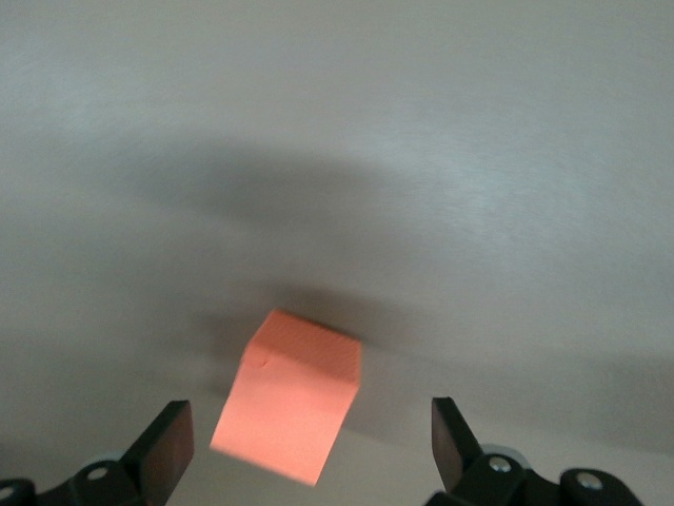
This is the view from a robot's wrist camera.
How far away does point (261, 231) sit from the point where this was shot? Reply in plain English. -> I'd say 25.0 centimetres.
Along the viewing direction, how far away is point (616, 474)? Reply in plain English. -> 25.5 centimetres or so.
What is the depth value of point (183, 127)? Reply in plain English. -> Point (183, 127) sits about 24.3 centimetres away.
